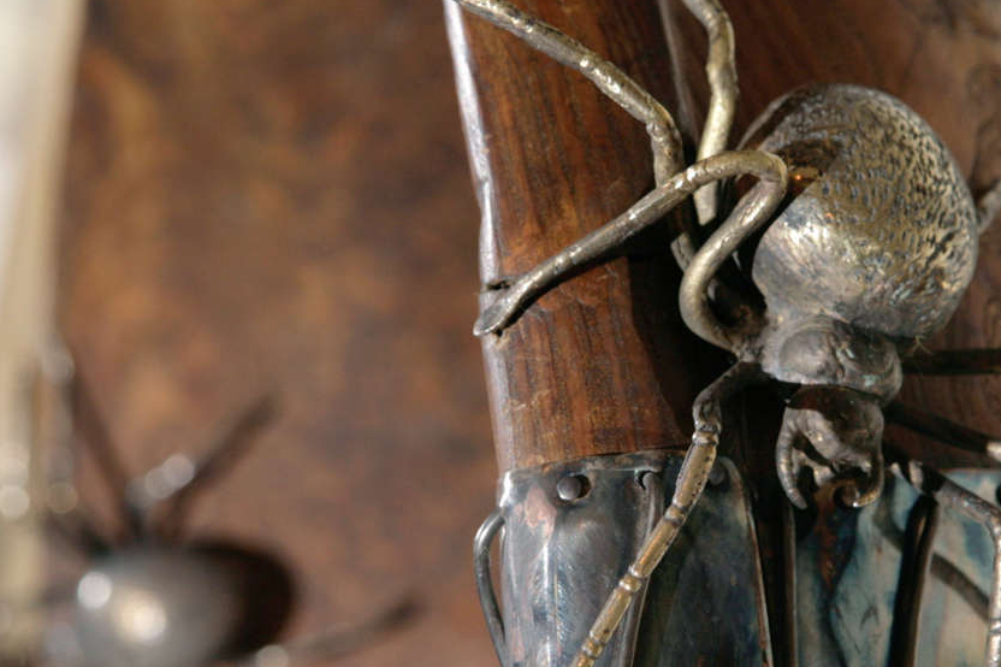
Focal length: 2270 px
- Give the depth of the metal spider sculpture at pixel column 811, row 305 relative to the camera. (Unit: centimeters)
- Approx. 16.9cm.
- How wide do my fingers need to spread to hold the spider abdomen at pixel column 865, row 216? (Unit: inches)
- Approx. 0.7in.
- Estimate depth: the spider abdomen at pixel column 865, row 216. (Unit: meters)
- Approx. 0.166m.
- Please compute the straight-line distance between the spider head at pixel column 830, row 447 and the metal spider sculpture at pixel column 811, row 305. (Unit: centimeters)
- Approx. 1.1cm.
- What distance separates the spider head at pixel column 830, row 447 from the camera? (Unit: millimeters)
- Approx. 168mm.
